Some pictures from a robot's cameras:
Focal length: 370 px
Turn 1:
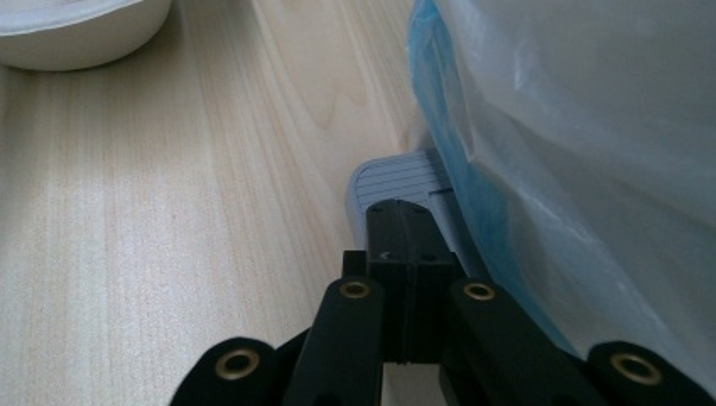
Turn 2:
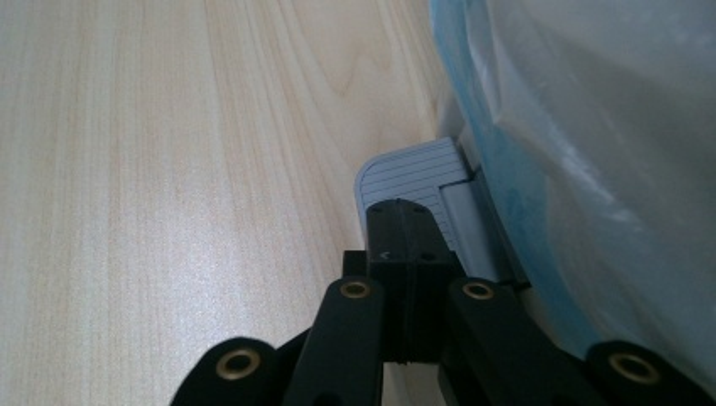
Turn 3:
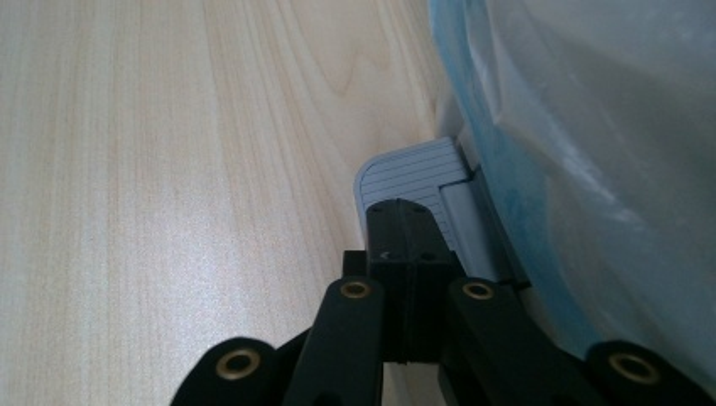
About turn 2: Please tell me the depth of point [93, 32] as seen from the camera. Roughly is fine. 15 cm
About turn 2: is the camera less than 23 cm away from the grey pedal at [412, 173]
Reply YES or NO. YES
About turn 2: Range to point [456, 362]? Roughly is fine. 7 cm
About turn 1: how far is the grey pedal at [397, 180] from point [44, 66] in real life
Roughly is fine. 14 cm
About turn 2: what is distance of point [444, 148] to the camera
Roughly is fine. 12 cm
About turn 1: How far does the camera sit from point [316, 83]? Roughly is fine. 17 cm
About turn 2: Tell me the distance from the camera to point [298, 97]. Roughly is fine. 14 cm
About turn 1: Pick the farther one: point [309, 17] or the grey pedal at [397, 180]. point [309, 17]
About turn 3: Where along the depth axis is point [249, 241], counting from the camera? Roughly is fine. 12 cm
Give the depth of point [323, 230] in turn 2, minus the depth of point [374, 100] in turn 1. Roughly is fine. -5 cm
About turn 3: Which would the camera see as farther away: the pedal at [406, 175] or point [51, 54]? point [51, 54]
